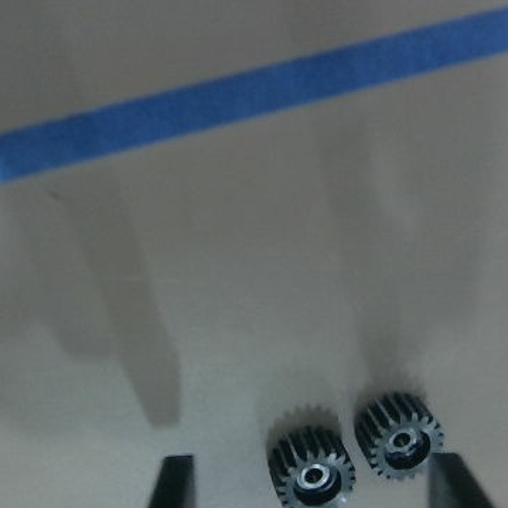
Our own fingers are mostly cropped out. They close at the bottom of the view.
**Question:** How much more forward travel do the fingers need to be level with the small black toothed bearing gear at <399, 433>? Report lengths in millimetres. Answer in JSON.
**Answer:** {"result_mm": 18}

**Question:** how much do we shift the wrist sideways to center the fingers on the small black toothed bearing gear at <399, 433>
Report lengths in millimetres. Answer in JSON. Count right as positive.
**Answer:** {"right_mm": 25}

**Question:** In the gripper's own coordinates, how far up or down is the small black toothed bearing gear at <399, 433> from its approach axis? Report lengths in millimetres. Answer in JSON. Use signs: + is down.
**Answer:** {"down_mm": -7}

